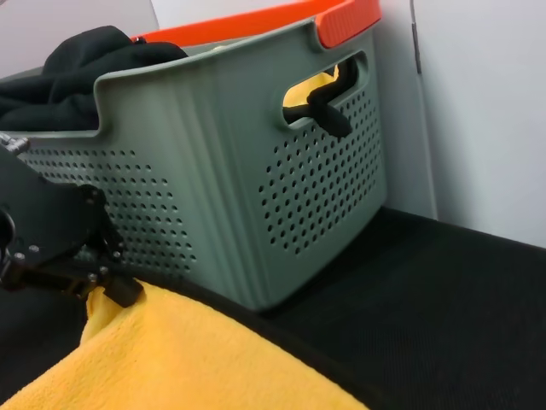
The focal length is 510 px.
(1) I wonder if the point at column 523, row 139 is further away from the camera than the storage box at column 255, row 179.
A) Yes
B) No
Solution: A) Yes
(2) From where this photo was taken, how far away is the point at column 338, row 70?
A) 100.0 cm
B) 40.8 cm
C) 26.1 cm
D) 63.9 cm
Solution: B) 40.8 cm
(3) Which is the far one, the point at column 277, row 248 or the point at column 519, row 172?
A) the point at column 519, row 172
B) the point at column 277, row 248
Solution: A) the point at column 519, row 172
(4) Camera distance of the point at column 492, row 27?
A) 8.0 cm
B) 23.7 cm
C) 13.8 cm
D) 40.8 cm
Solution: D) 40.8 cm
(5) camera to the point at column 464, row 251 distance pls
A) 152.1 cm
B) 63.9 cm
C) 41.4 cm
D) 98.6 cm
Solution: C) 41.4 cm
